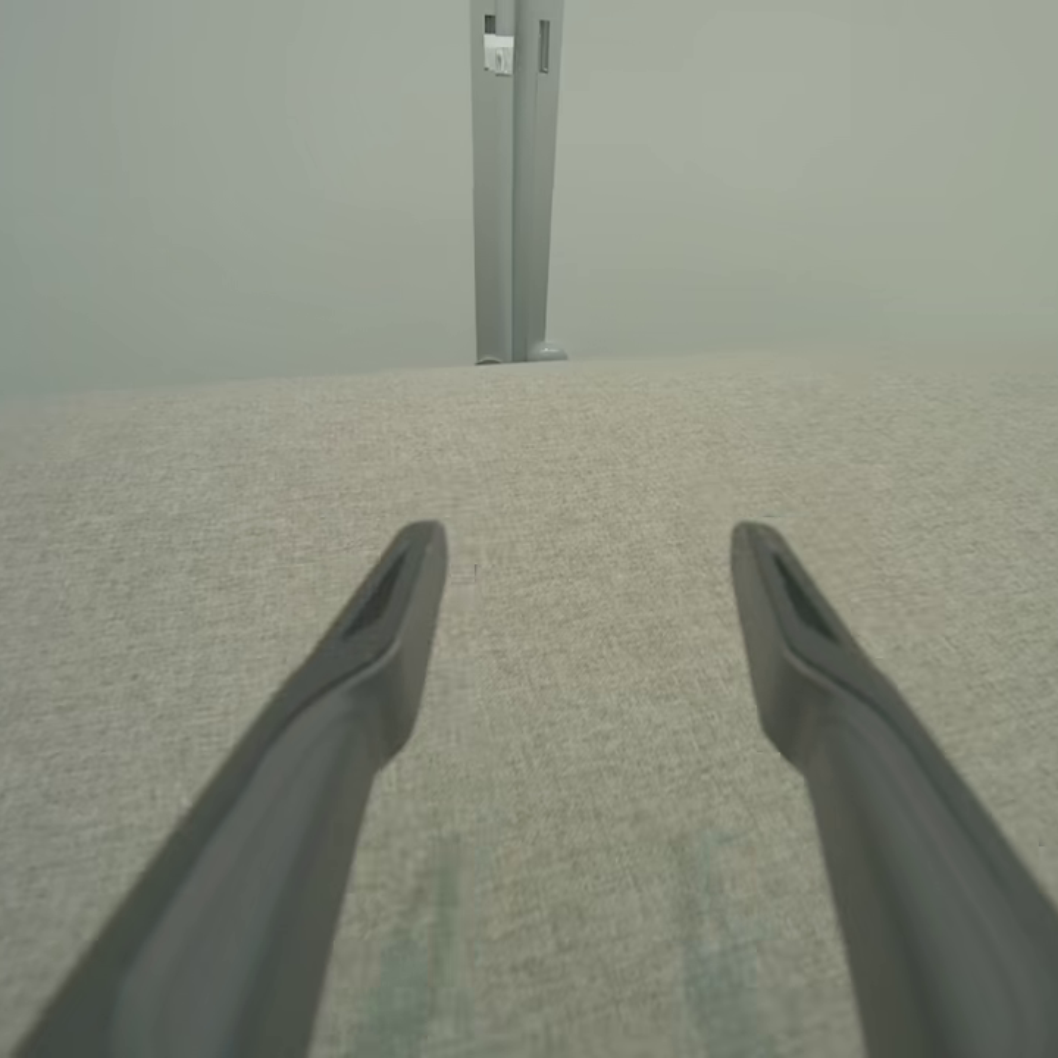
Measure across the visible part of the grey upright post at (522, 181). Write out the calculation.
True span ≈ 7.0 cm
Edge pixels: (472, 182), (555, 181)
Span in pixels = √((555 − 472)² + (182 − 181)²) = 83 px
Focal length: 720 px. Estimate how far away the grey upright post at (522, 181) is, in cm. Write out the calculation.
Distance = focal length × true span / span in pixels = 720 × 7.0 / 83 = 60.7 cm
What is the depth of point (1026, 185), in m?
0.73
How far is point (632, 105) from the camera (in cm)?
59.1
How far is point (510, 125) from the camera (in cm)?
57.1
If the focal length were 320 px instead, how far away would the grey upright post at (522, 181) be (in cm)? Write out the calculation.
Distance = focal length × true span / span in pixels = 320 × 7.0 / 83 = 27.0 cm
